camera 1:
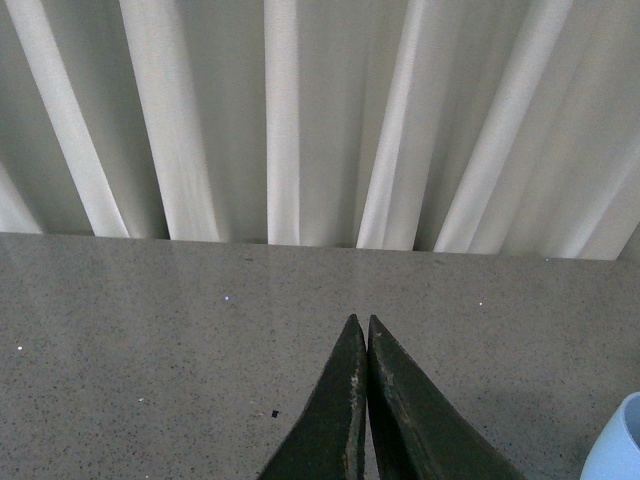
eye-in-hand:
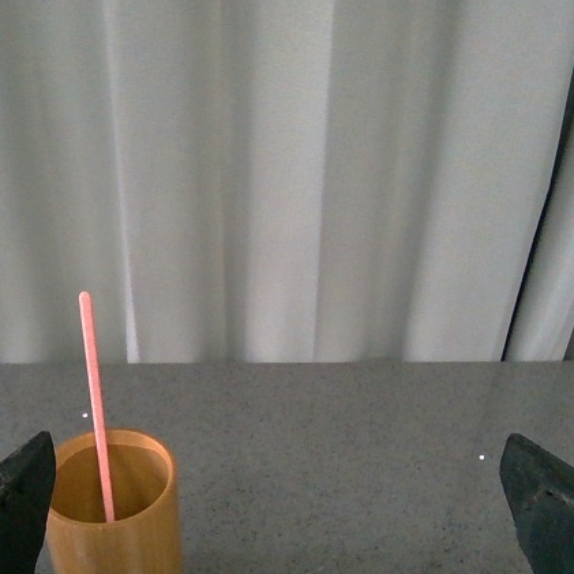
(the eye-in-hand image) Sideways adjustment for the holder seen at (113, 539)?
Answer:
Left by 6.7 cm.
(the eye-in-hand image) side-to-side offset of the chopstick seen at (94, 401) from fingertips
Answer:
Left by 8.9 cm.
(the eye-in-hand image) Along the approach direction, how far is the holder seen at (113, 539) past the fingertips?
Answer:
11.9 cm.
